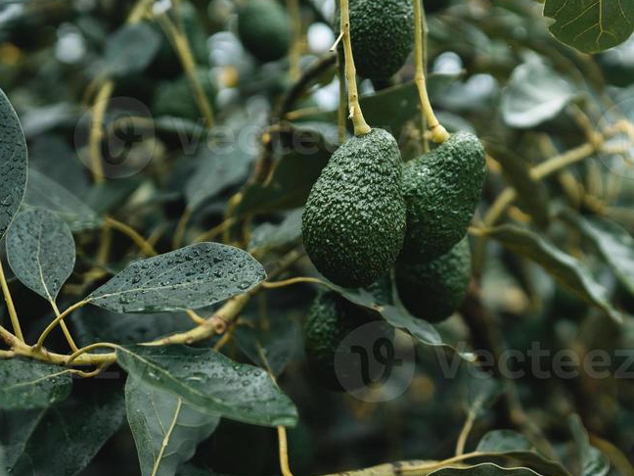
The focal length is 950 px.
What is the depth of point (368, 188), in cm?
53.7
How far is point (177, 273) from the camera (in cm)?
53.7
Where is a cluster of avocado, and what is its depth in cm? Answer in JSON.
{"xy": [389, 188], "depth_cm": 54.6}
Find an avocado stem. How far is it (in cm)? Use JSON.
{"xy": [341, 4], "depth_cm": 54.8}
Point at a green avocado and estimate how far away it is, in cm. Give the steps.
Location: (356, 212)
Opposite edges: (341, 285), (374, 129)
Size in the image = sqrt((374 - 341)^2 + (285 - 129)^2) = 159 px
Real size: about 8.9 cm
Depth = focal length * real size / size in the image = 950 * 8.9 / 159 = 53.2 cm
